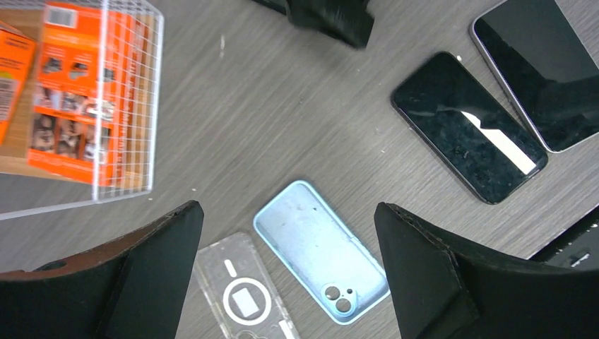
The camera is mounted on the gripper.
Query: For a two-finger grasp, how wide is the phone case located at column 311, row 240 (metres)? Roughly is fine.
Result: 0.08 metres
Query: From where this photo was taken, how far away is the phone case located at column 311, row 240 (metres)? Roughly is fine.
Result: 0.33 metres
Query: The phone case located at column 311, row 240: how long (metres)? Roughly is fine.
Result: 0.15 metres
